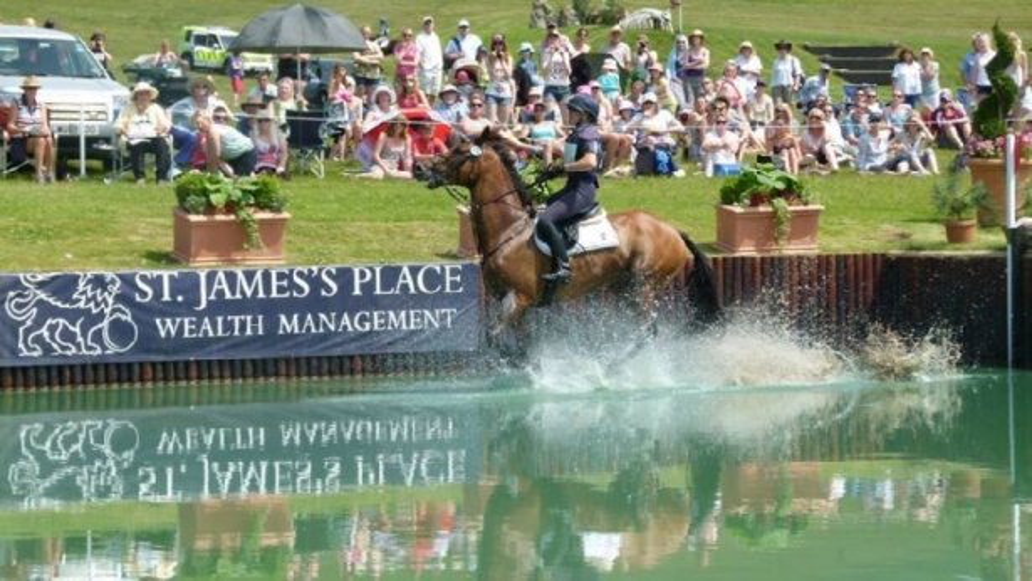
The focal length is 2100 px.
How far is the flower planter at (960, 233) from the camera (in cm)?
2442.2
